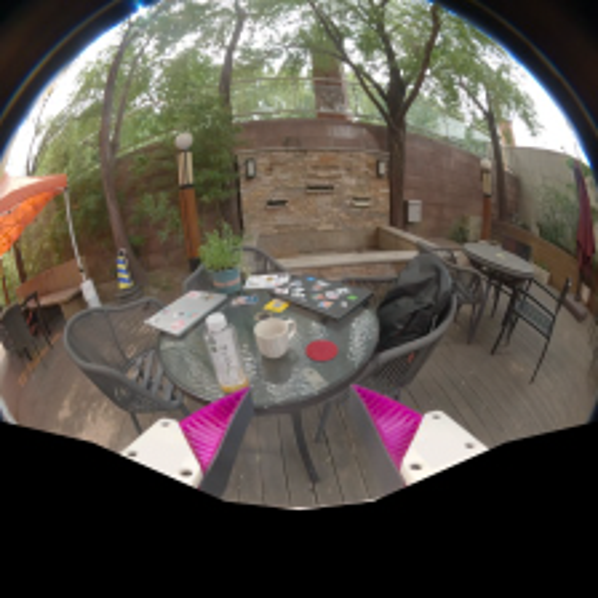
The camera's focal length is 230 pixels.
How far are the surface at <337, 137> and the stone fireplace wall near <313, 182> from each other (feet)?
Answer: The vector from the surface at <337, 137> to the stone fireplace wall near <313, 182> has a length of 2.9 feet.
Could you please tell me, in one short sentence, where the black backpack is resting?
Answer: The black backpack is on a chair next to the round glass table.
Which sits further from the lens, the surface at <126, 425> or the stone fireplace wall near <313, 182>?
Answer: Of the two, the stone fireplace wall near <313, 182> and the surface at <126, 425>, the farther is the stone fireplace wall near <313, 182>.
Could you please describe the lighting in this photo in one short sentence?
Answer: The scene is lit by soft, natural daylight.
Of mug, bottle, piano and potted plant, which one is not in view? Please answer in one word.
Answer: Piano
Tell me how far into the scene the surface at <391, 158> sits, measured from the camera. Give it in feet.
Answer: The distance from the camera to the surface at <391, 158> is 10.2 feet.
